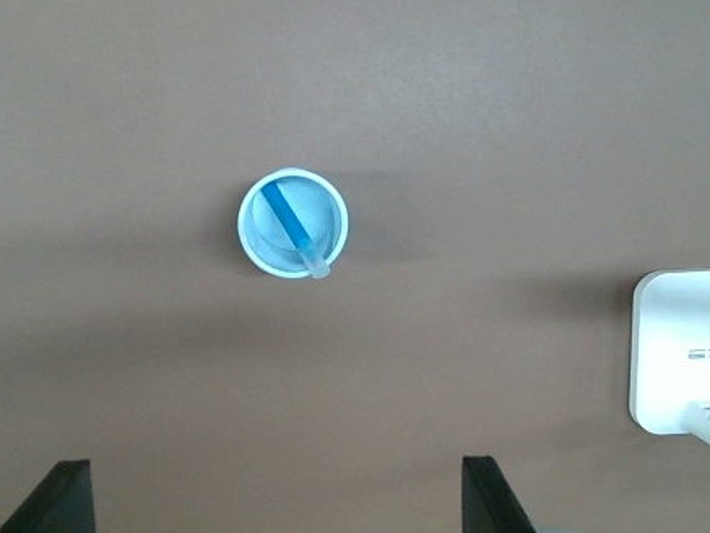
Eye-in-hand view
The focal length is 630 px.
Of the point at (x=293, y=499) and the point at (x=143, y=31), the one with the larger depth is the point at (x=293, y=499).
In the real scene, the point at (x=522, y=117) and the point at (x=228, y=332) are separated by 35.3 cm, point to point.
Seen from the camera, the point at (x=403, y=101) lies at a depth of 59.3 cm.
The point at (x=41, y=457) is at a depth of 63.3 cm.
In this image, the depth of the point at (x=228, y=332) is roughly 62.3 cm.
The 3D distance between the point at (x=143, y=31) and the point at (x=41, y=457) comes to 43.9 cm.
The distance from the camera to the point at (x=415, y=512) is 67.6 cm.
